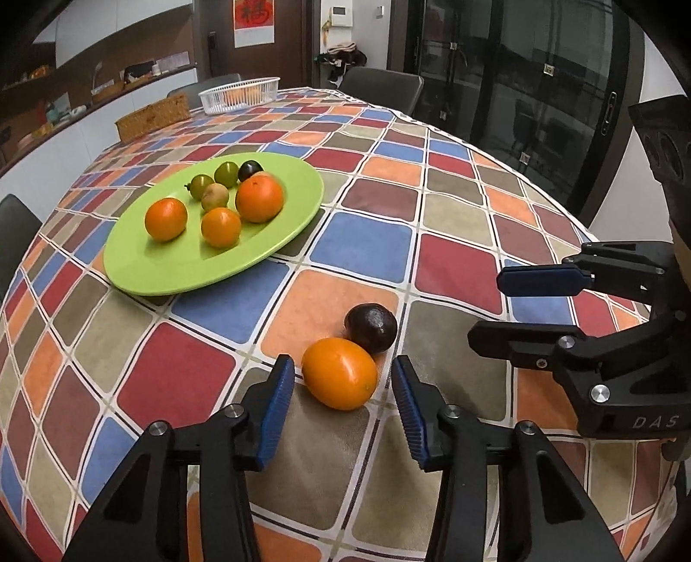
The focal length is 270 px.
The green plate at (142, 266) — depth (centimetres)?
16.5cm
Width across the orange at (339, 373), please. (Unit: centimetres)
3.6cm
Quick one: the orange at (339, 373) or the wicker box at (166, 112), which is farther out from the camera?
The wicker box
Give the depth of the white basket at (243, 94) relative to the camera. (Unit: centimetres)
53.5cm
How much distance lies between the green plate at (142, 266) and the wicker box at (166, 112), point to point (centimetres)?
77.3cm
